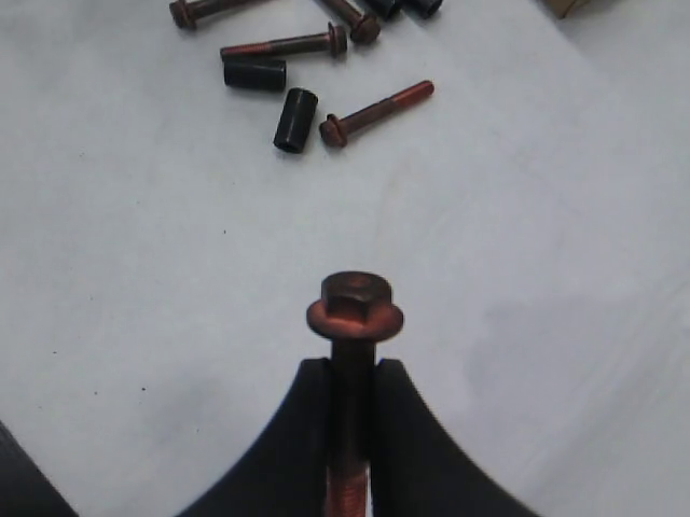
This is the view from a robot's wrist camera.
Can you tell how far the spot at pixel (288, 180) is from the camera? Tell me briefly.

The spot at pixel (288, 180) has a depth from the camera of 30.4 cm.

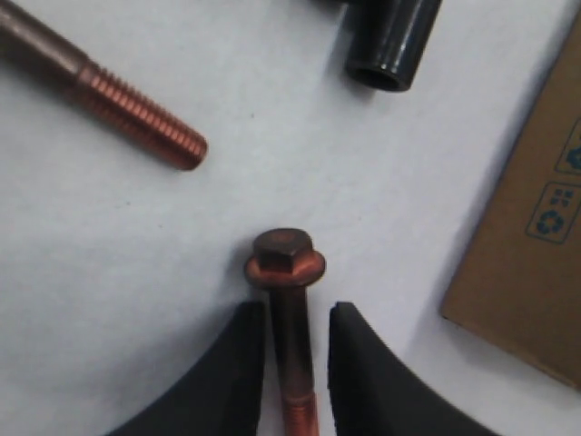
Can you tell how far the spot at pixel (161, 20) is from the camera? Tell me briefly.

The spot at pixel (161, 20) has a depth from the camera of 9.5 cm.

